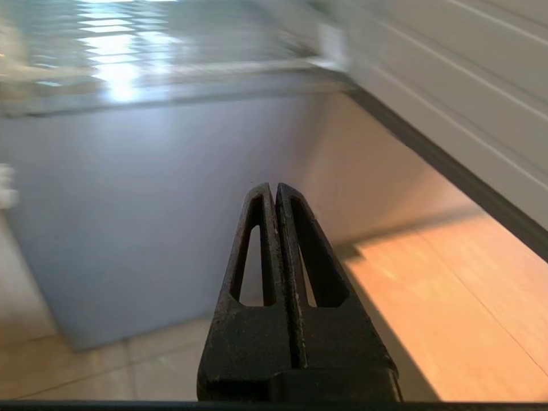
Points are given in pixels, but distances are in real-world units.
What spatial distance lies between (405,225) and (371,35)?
0.913 m

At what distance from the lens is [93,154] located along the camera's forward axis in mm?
557

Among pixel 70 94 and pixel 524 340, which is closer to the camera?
pixel 70 94

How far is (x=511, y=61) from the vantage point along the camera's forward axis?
362 millimetres

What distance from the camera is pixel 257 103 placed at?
0.625 meters

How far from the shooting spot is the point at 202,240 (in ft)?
2.669

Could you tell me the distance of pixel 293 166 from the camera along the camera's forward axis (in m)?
0.771

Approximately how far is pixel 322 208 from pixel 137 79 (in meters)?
0.599

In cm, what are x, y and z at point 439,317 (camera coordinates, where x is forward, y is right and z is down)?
(119.8, 51.7, 35.1)

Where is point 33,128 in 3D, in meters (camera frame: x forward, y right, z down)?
(0.490, -0.340, -0.110)

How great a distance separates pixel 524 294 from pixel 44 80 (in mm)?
1490

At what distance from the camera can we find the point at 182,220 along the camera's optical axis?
0.743 meters

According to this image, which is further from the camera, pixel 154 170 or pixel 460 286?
pixel 460 286

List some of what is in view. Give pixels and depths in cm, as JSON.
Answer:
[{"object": "drawer", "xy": [133, 52], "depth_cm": 53.5}]

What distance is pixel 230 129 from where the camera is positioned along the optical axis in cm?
64.0

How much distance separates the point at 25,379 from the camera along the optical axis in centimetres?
87.8

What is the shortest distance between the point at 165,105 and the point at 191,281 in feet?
1.617

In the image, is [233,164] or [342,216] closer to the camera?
[233,164]
